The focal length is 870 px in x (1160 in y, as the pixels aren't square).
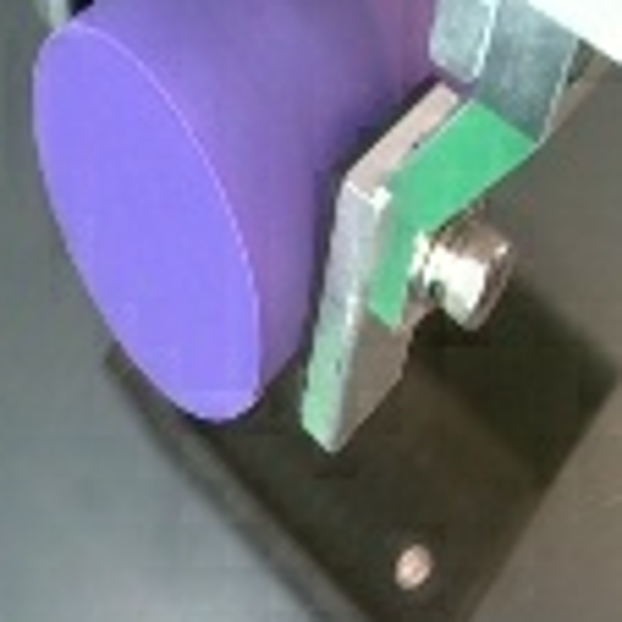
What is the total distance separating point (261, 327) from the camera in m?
0.12

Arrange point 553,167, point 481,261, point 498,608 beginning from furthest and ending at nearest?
point 553,167, point 498,608, point 481,261

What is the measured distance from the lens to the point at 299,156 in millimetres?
125

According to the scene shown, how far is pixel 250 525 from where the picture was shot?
0.26 meters

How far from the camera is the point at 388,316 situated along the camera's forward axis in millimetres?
118

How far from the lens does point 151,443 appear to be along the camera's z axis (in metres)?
0.33

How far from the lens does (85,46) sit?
0.413 ft

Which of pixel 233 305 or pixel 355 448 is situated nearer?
pixel 233 305

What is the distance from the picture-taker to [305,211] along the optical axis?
0.12 metres

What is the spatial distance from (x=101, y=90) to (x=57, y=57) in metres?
0.01

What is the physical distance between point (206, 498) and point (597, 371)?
13.6 cm

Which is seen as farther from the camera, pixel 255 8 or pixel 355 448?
pixel 355 448

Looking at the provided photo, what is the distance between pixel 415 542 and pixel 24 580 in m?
0.15

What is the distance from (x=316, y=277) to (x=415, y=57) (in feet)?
0.10

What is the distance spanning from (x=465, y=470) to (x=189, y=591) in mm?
103

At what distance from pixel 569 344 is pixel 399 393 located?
0.193ft

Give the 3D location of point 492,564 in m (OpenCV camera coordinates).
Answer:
(0.061, 0.065, 0.302)

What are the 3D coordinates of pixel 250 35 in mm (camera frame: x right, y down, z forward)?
(-9, -29, 125)

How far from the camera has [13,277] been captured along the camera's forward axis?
34.6 cm

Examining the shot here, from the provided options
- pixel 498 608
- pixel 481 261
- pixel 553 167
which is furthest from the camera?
pixel 553 167

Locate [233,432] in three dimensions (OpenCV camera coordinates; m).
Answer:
(-0.028, 0.034, 0.317)

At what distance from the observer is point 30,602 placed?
0.31 metres
